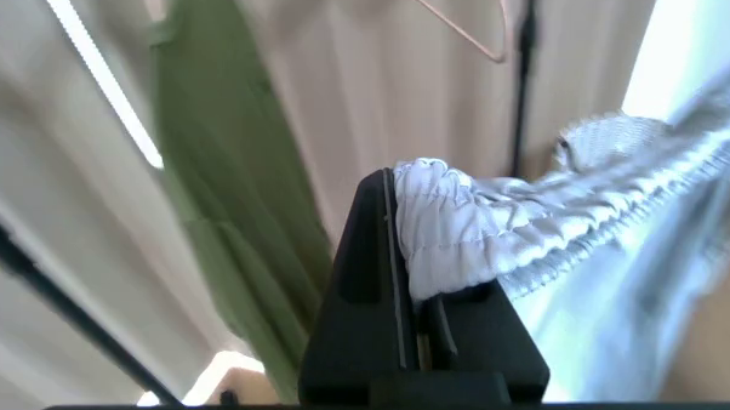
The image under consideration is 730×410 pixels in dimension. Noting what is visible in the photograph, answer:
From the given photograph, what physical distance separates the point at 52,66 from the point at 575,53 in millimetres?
1012

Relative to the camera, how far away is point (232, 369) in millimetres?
1031

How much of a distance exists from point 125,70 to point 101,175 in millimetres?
170

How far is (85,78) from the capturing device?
52.6 cm

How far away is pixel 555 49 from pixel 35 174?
1.019 meters

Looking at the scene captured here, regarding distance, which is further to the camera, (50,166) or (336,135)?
(336,135)

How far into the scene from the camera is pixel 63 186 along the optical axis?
0.596 meters

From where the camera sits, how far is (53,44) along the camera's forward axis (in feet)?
1.613

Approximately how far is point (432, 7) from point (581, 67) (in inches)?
19.14

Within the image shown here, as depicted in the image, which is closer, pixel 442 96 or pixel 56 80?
pixel 56 80

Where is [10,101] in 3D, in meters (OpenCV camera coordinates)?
(-0.461, -0.135, 0.510)

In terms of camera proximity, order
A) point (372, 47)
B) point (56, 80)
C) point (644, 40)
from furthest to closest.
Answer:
1. point (644, 40)
2. point (372, 47)
3. point (56, 80)

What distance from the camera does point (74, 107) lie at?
540mm

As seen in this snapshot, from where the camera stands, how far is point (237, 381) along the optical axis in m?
1.023

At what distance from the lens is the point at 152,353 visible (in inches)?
33.82

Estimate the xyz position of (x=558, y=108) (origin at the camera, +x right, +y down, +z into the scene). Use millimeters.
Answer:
(498, -249, 1003)

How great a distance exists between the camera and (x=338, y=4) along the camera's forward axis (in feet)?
2.056

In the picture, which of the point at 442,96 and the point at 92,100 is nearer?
the point at 92,100

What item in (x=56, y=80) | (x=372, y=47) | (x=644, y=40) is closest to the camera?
(x=56, y=80)

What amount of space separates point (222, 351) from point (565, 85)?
3.548 ft

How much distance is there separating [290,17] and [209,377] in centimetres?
89.3

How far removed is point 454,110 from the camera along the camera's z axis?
2.810 ft

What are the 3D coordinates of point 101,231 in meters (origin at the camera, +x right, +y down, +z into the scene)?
(-0.444, 0.044, 0.663)
